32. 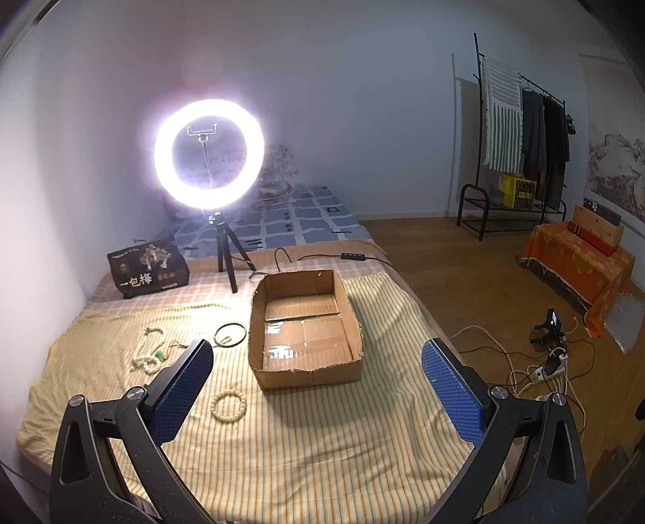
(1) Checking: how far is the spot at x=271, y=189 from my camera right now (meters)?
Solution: 1.30m
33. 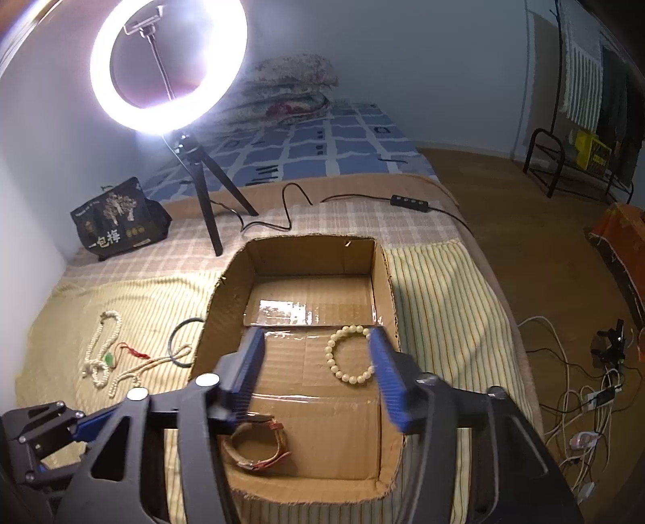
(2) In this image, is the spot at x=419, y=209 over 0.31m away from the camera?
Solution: yep
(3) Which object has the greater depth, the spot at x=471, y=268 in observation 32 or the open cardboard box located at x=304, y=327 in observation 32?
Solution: the spot at x=471, y=268 in observation 32
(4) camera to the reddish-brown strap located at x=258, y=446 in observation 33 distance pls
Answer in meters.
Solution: 0.19m
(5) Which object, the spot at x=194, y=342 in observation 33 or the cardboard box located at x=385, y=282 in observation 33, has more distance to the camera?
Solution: the spot at x=194, y=342 in observation 33
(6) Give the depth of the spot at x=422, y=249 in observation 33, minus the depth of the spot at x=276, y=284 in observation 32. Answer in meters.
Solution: -0.21m
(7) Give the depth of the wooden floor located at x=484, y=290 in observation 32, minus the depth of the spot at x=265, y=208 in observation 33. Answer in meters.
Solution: 0.61m
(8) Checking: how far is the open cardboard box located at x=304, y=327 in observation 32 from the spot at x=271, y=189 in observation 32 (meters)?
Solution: 1.01m
